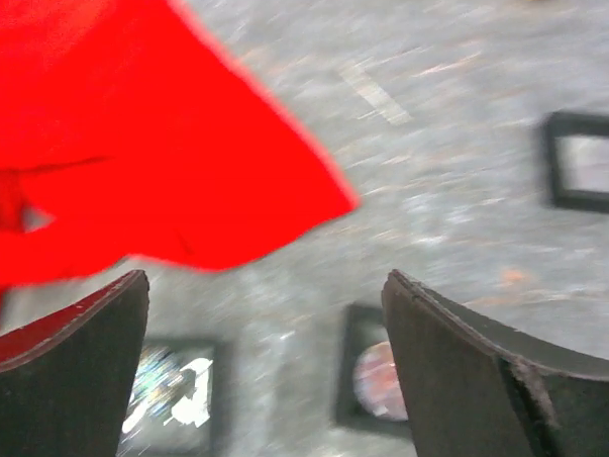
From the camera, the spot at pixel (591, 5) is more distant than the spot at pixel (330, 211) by 9.1cm.
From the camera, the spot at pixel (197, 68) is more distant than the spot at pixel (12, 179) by 5.6cm.
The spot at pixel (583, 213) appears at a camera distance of 31.4cm.
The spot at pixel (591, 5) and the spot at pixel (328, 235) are 31.2cm apart.
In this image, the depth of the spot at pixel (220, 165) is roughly 30.5cm.
